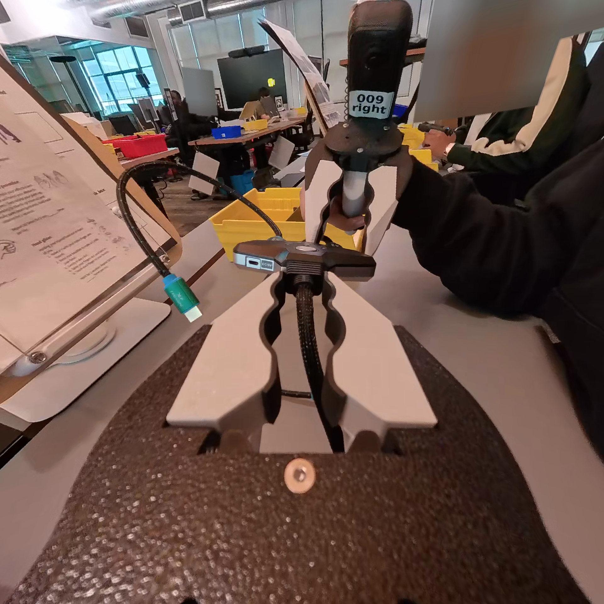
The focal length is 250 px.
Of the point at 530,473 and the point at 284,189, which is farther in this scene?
the point at 284,189

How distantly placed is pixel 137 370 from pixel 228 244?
294mm

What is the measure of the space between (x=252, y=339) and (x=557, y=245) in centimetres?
40.2

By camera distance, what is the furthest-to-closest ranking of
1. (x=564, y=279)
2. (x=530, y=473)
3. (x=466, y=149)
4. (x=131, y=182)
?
(x=466, y=149)
(x=131, y=182)
(x=564, y=279)
(x=530, y=473)

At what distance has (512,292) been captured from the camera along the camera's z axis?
0.340 meters

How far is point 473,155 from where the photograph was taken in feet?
2.876

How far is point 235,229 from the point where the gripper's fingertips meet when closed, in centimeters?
39.5

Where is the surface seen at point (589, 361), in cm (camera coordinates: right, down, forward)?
(28.2, 5.8, 24.9)

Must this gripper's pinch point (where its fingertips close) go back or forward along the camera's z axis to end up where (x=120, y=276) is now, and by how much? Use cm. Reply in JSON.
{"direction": "forward", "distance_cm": 17.6}

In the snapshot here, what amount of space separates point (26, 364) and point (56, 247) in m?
0.134

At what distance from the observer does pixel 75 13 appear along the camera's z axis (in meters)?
4.761

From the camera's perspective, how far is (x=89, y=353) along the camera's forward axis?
0.377 meters

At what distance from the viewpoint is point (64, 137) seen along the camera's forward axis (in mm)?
331

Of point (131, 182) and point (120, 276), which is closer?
point (120, 276)

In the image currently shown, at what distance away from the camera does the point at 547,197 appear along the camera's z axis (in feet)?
1.044

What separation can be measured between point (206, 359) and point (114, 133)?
585.8cm

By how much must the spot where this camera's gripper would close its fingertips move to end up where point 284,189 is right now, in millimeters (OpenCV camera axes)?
(-43, -266, 480)

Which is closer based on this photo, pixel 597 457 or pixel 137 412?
pixel 137 412

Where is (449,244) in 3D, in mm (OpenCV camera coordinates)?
(198, -77, 342)

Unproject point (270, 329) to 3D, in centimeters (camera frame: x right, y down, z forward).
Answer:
(-1.3, 1.1, 10.2)

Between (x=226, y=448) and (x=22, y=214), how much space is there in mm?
381

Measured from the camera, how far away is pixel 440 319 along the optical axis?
37.5 centimetres

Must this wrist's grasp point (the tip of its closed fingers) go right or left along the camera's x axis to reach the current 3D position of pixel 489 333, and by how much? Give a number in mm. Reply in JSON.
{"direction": "right", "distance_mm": 255}

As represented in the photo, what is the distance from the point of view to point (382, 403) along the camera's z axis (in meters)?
0.068

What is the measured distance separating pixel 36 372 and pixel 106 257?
5.86 inches

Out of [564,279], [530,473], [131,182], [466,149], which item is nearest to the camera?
[530,473]

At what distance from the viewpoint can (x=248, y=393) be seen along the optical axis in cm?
7.0
